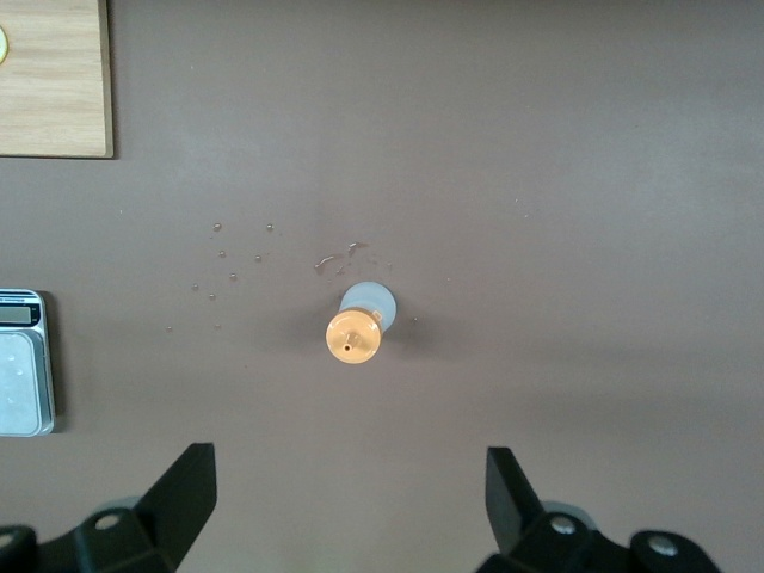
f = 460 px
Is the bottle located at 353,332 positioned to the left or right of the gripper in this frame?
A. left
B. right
A. left
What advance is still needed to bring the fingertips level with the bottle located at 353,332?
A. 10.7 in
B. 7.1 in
A. 10.7 in
